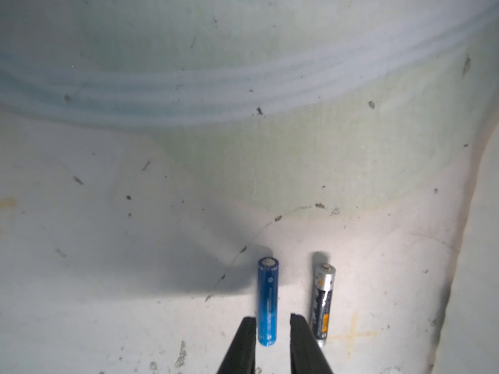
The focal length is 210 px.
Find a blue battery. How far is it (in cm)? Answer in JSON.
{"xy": [268, 262], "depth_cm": 10.0}
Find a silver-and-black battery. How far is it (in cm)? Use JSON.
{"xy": [324, 269], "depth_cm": 10.4}
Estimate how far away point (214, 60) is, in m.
0.081
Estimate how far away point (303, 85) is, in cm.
8.7
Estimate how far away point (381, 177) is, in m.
0.102
